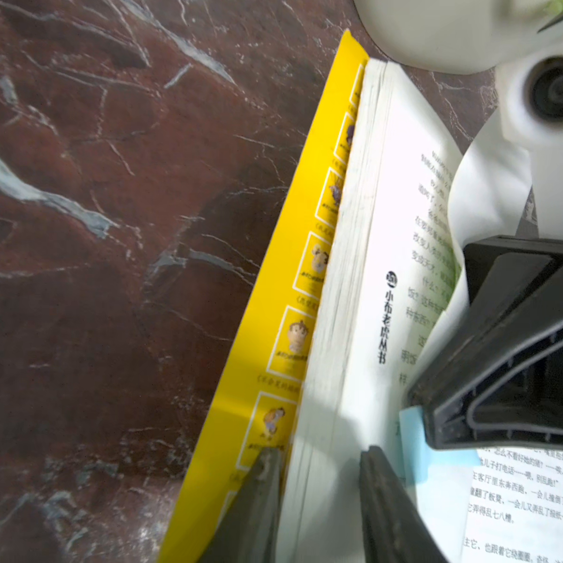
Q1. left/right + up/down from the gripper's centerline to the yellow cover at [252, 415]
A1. 0.8 inches left, 0.5 inches up

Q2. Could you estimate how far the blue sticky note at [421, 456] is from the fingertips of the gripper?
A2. About 1.2 inches

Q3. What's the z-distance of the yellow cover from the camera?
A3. About 3.7 inches

